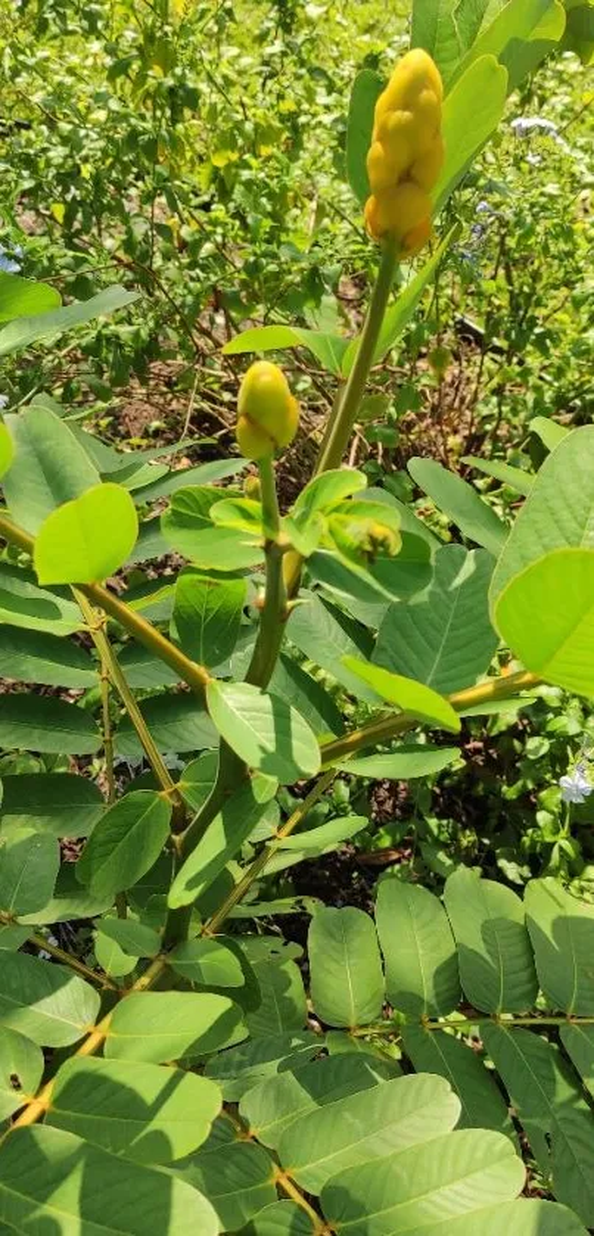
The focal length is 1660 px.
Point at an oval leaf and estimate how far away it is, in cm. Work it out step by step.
Pixel: (87, 536)
Opposite edges: (39, 578), (131, 500)
Size in pixels = √((131 - 39)² + (578 - 500)²) = 121 px
Real size ≈ 5.6 cm
Distance from the camera = focal length × real size / size in pixels = 1660 × 5.6 / 121 = 76.8 cm
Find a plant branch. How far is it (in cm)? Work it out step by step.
Pixel: (351, 388)
Opposite edges: (289, 594), (395, 243)
Size in pixels = √((395 - 289)² + (594 - 243)²) = 367 px
Real size ≈ 16.8 cm
Distance from the camera = focal length × real size / size in pixels = 1660 × 16.8 / 367 = 76.0 cm
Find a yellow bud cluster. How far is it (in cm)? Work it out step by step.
Pixel: (406, 153)
Opposite edges: (401, 252), (416, 49)
Size in pixels = √((416 - 401)² + (252 - 49)²) = 204 px
Real size ≈ 8.5 cm
Distance from the camera = focal length × real size / size in pixels = 1660 × 8.5 / 204 = 69.2 cm
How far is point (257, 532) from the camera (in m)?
0.753
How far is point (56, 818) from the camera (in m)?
1.111
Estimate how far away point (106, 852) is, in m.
0.942
